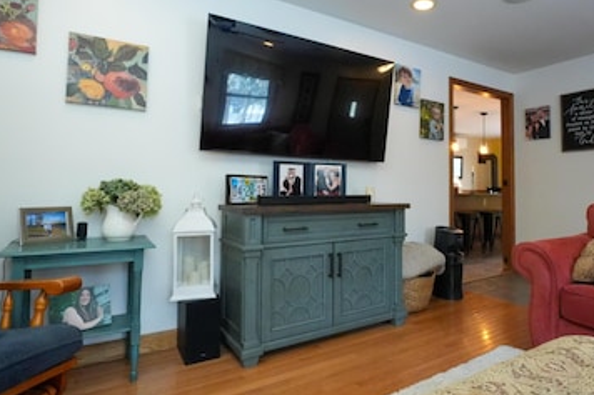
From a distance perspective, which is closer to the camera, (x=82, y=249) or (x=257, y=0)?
(x=82, y=249)

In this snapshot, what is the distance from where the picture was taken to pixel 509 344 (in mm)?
2285

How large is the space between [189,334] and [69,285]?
806mm

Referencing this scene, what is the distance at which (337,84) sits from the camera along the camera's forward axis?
280cm

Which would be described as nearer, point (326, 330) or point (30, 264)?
point (30, 264)

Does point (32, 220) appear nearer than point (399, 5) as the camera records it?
Yes

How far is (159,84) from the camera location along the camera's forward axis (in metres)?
2.54

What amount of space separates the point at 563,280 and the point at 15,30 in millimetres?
3309

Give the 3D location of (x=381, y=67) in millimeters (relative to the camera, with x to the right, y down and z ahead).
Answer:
(729, -1091, 2944)

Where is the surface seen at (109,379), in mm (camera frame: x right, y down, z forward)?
(-921, 925, 2261)

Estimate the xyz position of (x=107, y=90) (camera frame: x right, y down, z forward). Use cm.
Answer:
(-107, -65, 242)

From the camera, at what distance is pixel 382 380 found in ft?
6.53

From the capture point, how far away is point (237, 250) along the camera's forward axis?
7.75 feet

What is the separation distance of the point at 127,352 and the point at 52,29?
6.21ft

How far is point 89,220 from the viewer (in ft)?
8.04

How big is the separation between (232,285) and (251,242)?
1.22ft

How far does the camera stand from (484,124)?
7687 millimetres

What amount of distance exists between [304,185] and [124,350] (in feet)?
4.90

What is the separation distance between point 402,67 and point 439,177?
1.17 meters

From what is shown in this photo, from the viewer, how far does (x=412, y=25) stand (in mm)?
3034

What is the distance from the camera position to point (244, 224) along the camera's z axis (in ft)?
7.45

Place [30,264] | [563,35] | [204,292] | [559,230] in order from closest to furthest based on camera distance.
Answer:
[30,264] < [204,292] < [563,35] < [559,230]

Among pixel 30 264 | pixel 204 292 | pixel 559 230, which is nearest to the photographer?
pixel 30 264
